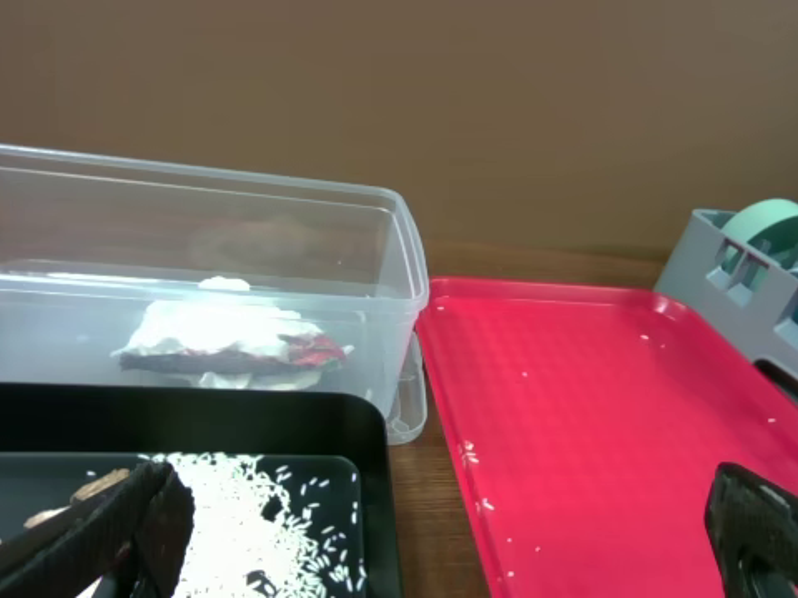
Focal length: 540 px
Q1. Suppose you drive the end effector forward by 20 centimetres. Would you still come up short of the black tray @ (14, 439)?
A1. no

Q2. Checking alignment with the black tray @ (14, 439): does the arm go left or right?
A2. The answer is left.

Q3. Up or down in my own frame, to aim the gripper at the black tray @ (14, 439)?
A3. Shift down.

